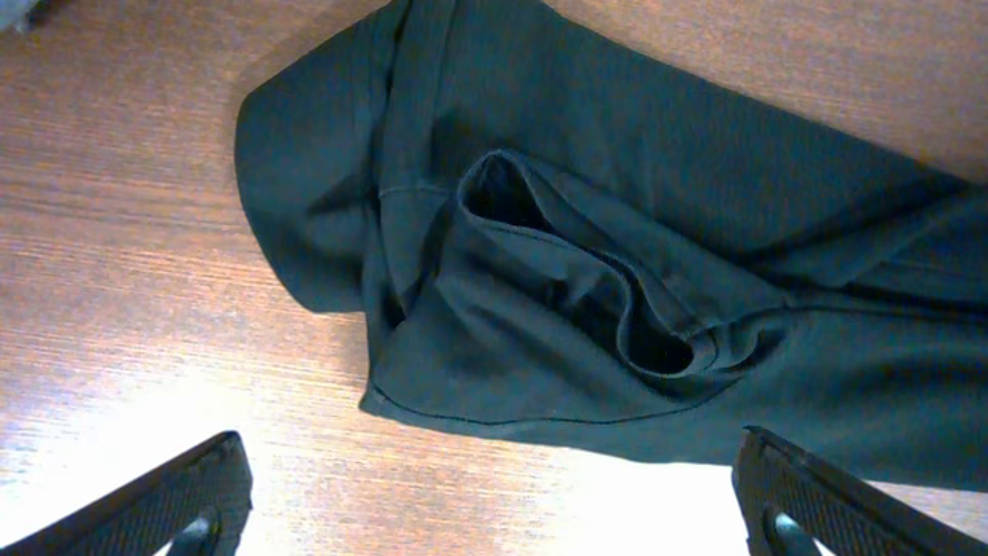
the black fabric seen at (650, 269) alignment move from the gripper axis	0.074 m to the right; 0.028 m down.
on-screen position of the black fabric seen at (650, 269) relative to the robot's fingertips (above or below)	Above.
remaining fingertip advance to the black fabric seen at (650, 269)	0.145 m.
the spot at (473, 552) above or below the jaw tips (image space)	Below.
